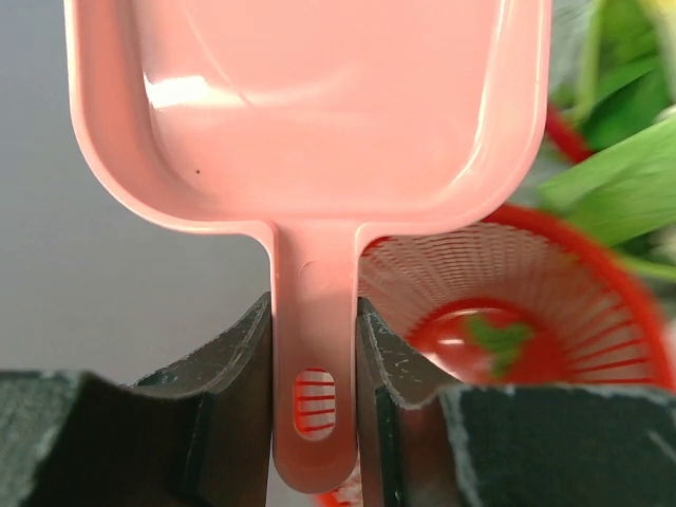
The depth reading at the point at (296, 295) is 13cm.
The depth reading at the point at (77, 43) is 12cm.
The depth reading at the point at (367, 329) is 11cm.
